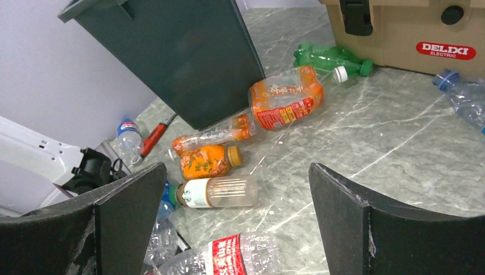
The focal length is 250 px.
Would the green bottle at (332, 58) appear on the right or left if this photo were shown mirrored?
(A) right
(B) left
B
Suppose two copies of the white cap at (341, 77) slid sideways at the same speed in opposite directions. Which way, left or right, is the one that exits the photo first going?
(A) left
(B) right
B
